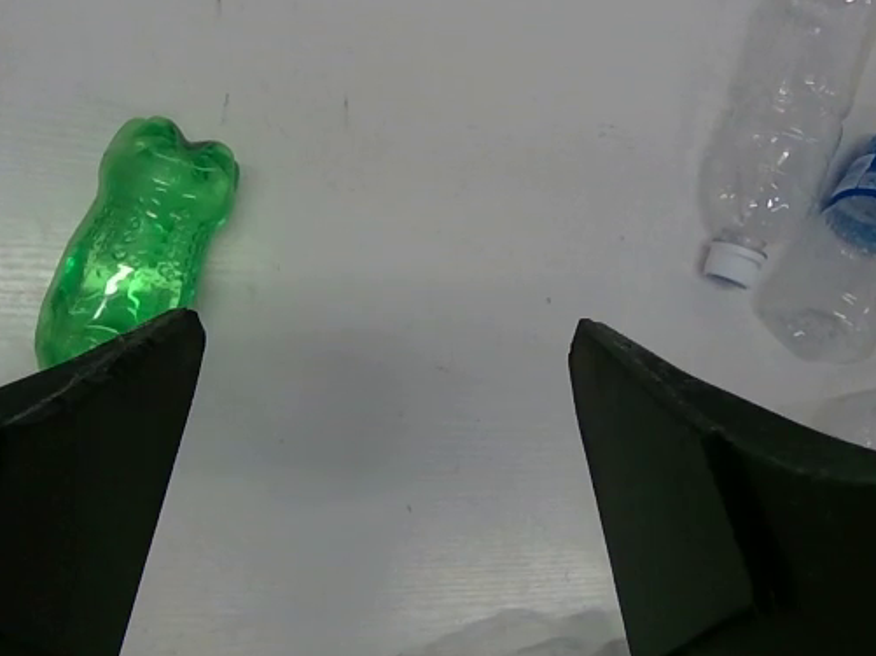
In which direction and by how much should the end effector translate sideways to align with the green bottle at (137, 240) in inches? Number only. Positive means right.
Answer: -4.4
